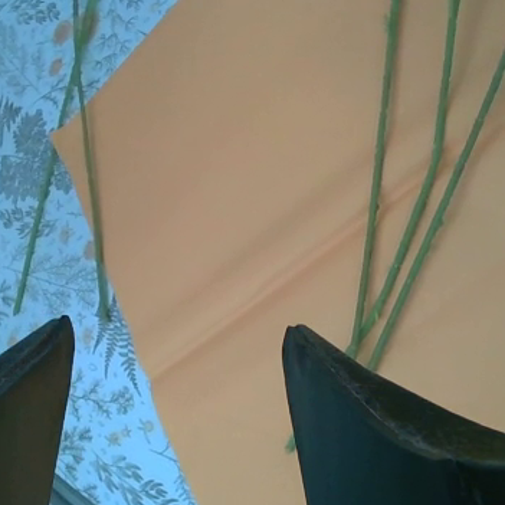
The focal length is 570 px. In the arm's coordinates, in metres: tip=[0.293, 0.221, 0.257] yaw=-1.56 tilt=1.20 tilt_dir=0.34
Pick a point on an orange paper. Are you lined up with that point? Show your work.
Orange paper: at (235, 120)
Going straight down, the gripper lands at: (439, 363)
Gap right in the picture ~ -0.137 m
Gap up in the picture ~ 0.193 m
Picture right, in the arm's axes = (cos(yaw), sin(yaw)) = (cos(-1.56), sin(-1.56)) = (0.011, -1.000)
Picture up, in the arm's axes = (-sin(yaw), cos(yaw)) = (1.000, 0.011)
Move = gap right * picture right + gap up * picture up = -0.137 * (0.011, -1.000) + 0.193 * (1.000, 0.011) = (0.191, 0.139) m
Goal = tip + move = (0.293, 0.221) + (0.191, 0.139) = (0.484, 0.360) m
Distance to move = sqrt(0.191**2 + 0.139**2) = 0.236 m
Lined up (within 0.02 m)? 0.236 >= 0.02, so no
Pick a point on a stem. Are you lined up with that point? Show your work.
Stem: at (456, 174)
Going straight down, the gripper lands at: (439, 363)
Gap right in the picture ~ 0.021 m
Gap up in the picture ~ 0.110 m
Picture right, in the arm's axes = (cos(yaw), sin(yaw)) = (cos(-1.56), sin(-1.56)) = (0.011, -1.000)
Picture up, in the arm's axes = (-sin(yaw), cos(yaw)) = (1.000, 0.011)
Move = gap right * picture right + gap up * picture up = 0.021 * (0.011, -1.000) + 0.110 * (1.000, 0.011) = (0.110, -0.020) m
Goal = tip + move = (0.293, 0.221) + (0.110, -0.020) = (0.403, 0.201) m
Distance to move = sqrt(0.110**2 + (-0.020)**2) = 0.112 m
Lined up (within 0.02 m)? 0.112 >= 0.02, so no
